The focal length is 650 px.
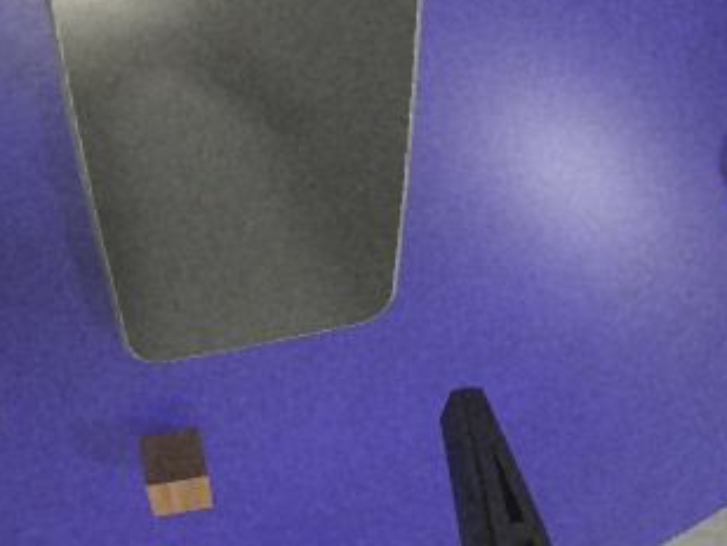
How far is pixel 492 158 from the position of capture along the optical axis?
17.4 cm

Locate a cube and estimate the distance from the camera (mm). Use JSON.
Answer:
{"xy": [175, 471], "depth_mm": 188}

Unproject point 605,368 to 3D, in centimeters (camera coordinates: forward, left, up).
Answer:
(27.4, -10.8, -4.2)

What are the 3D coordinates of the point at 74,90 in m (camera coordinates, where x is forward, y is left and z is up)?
(0.113, 0.055, 0.036)

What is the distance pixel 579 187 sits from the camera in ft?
0.635

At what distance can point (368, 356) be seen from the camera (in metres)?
0.208

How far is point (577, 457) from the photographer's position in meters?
0.327

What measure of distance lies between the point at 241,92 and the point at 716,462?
492 mm

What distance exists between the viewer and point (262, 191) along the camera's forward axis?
14.4cm

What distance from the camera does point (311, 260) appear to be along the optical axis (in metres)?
0.163

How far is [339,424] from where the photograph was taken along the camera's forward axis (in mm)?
228

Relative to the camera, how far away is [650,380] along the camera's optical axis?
0.301m
